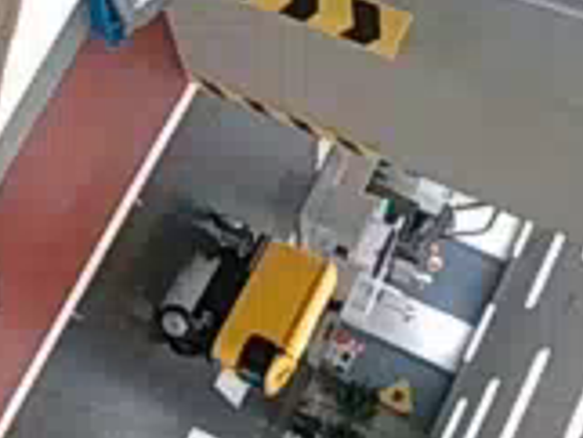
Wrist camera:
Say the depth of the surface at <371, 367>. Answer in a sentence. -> The range from the camera to the surface at <371, 367> is 14.29 metres.
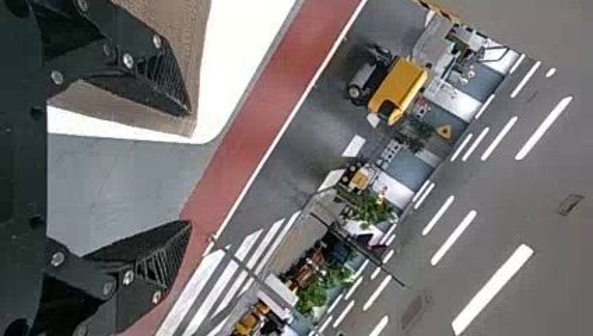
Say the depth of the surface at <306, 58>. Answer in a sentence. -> The range from the camera to the surface at <306, 58> is 2.55 metres.
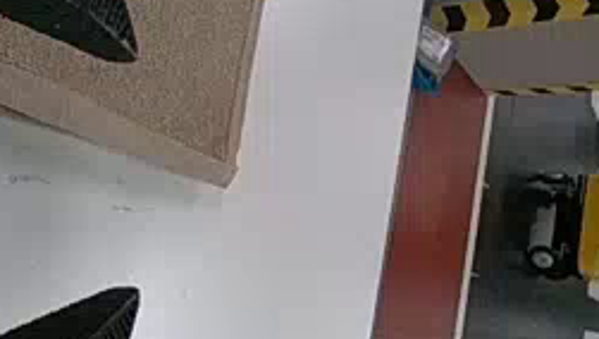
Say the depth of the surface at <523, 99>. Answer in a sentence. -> The range from the camera to the surface at <523, 99> is 3.52 metres.
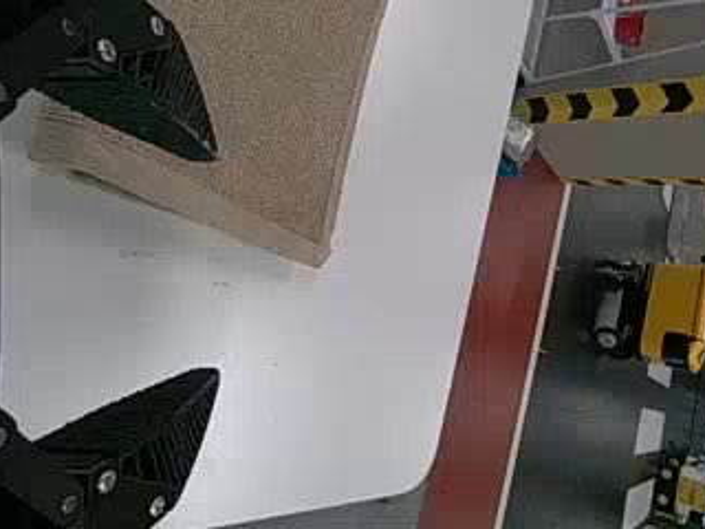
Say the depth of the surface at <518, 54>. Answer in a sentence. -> The range from the camera to the surface at <518, 54> is 0.50 metres.
